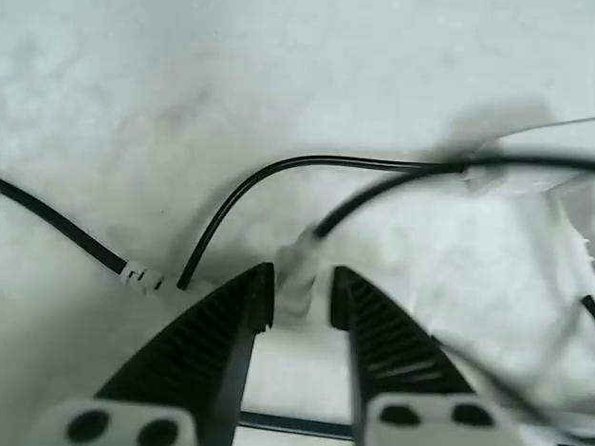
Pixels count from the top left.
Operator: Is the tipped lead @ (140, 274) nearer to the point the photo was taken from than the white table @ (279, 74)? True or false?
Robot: true
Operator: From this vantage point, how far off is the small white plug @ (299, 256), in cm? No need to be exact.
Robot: 17 cm
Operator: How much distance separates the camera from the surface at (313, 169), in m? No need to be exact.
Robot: 0.18 m
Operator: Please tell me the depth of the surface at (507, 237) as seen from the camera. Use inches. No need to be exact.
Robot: 7 in
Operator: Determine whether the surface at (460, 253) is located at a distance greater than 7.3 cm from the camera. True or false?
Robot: true
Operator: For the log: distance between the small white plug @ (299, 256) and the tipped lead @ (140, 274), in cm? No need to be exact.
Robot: 6 cm
